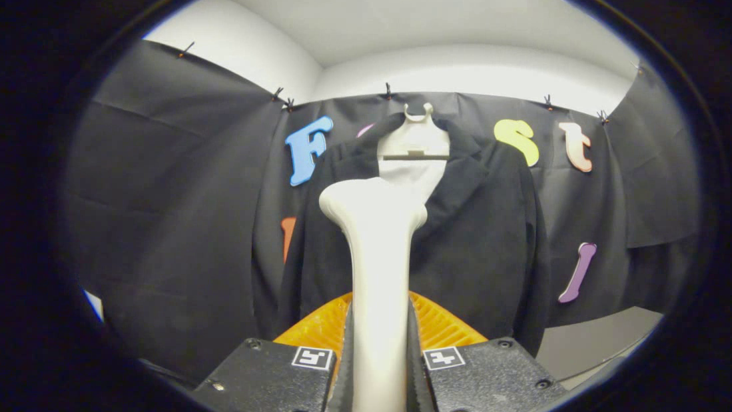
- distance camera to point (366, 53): 1462 mm.
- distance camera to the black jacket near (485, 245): 252 mm.
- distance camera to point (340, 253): 311 mm.
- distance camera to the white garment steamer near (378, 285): 114 mm.
